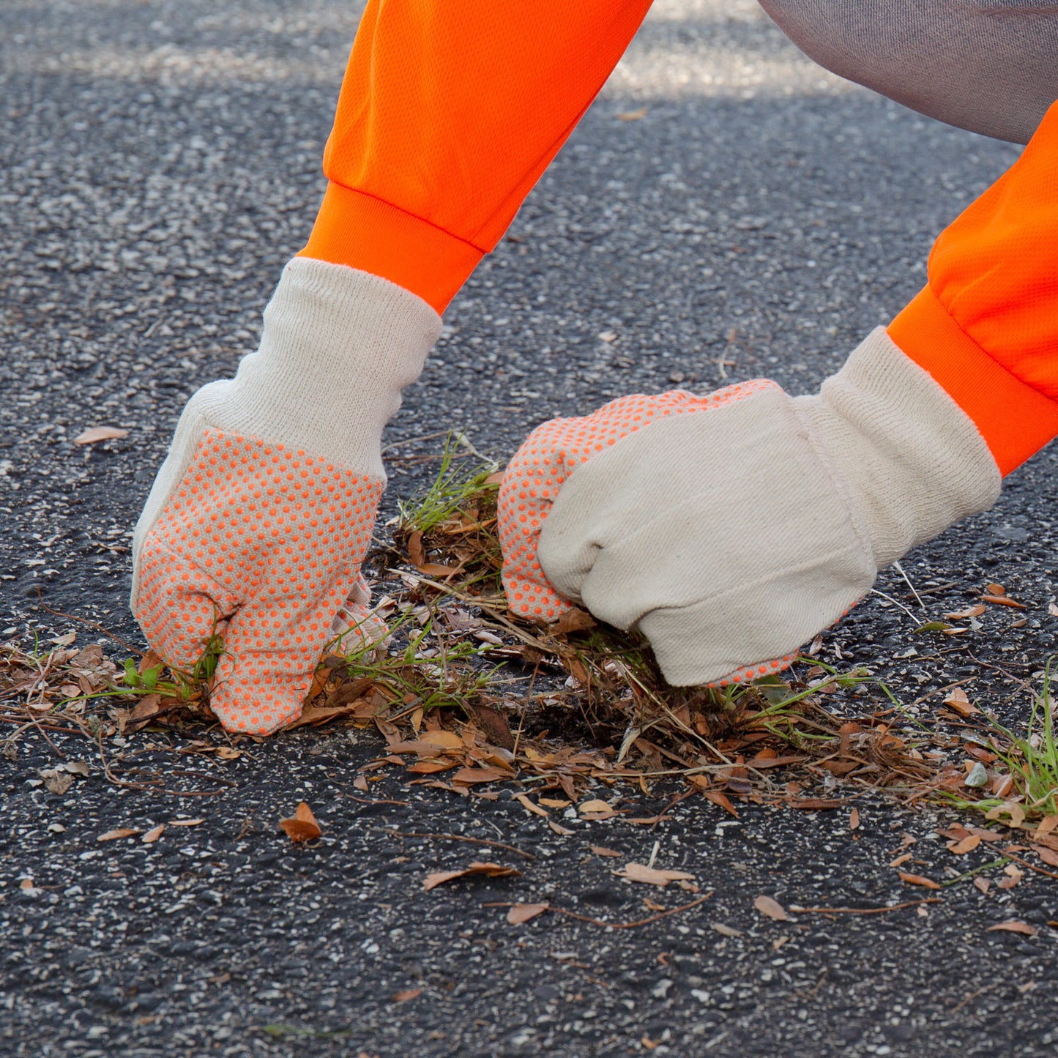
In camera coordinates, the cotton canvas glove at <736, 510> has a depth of 32.2 inches.
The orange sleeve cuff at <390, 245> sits 32.4 inches from the camera.
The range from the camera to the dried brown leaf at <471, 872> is 31.7 inches.
